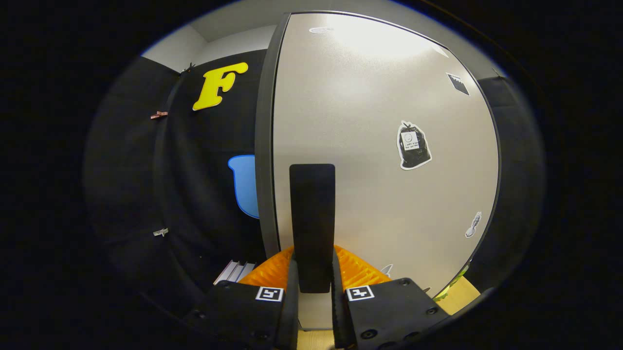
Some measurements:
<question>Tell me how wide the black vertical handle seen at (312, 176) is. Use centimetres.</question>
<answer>That'd be about 2.7 centimetres.</answer>
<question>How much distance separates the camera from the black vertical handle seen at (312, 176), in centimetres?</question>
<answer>The black vertical handle seen at (312, 176) sits about 9.3 centimetres away.</answer>
